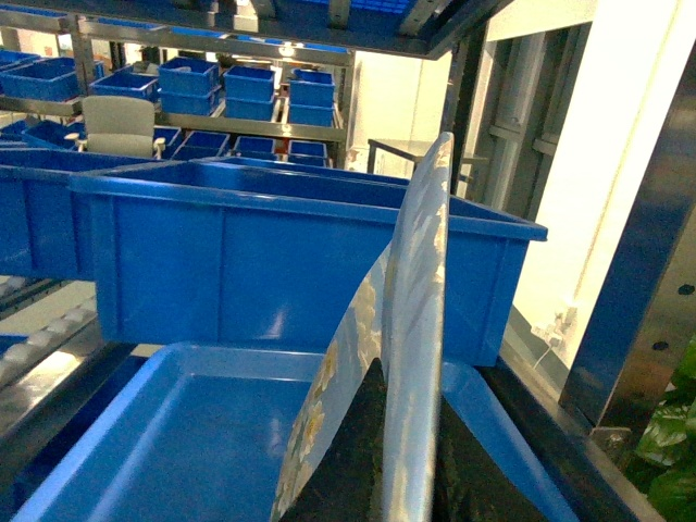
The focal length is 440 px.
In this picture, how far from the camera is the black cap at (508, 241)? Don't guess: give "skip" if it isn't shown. skip
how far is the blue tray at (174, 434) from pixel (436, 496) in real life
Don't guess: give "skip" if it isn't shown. 35.0 cm.
